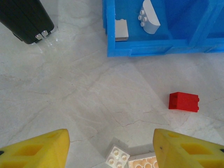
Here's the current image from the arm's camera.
* **the point at (207, 139) range from camera (inches):** 10
* **the point at (207, 139) ↔ the point at (182, 73) distance (inches):** 5
* **the white lego near (117, 156) camera depth (inches):** 9
* **depth to the red lego near (183, 102) (inches):** 10
